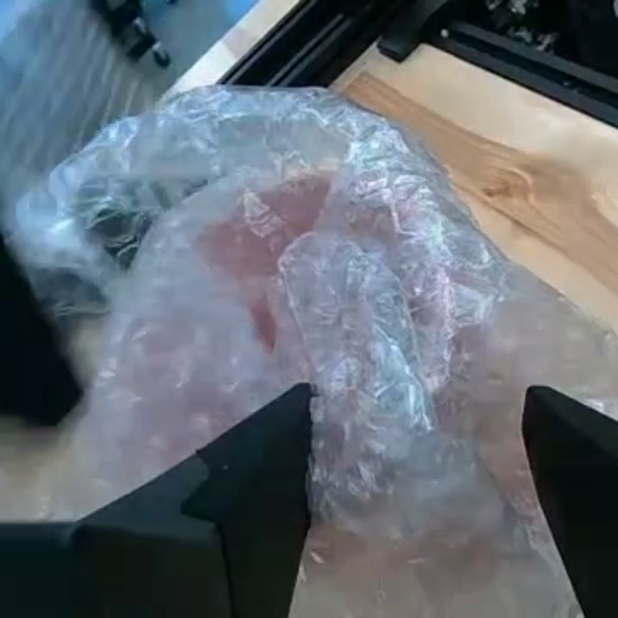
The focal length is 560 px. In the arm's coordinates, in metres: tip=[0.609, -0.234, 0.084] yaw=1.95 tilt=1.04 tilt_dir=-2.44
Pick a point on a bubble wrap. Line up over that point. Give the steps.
Bubble wrap: pixel (256, 246)
Going straight down, the gripper lands at: (428, 410)
Offset right in the picture ≈ -0.033 m
Offset up in the picture ≈ 0.042 m
Picture right, in the arm's axes = (cos(yaw), sin(yaw)) = (cos(1.95), sin(1.95)) = (-0.370, 0.929)
Picture up, in the arm's axes = (-sin(yaw), cos(yaw)) = (-0.929, -0.370)
Move = offset right × picture right + offset up × picture up = -0.033 × (-0.370, 0.929) + 0.042 × (-0.929, -0.370) = (-0.027, -0.046) m
Goal = tip + move = (0.609, -0.234) + (-0.027, -0.046) = (0.582, -0.280) m
Length of the move = √((-0.027)² + (-0.046)²) = 0.053 m
Lined up before the move (within 0.02 m)? 0.053 ≥ 0.02, so no
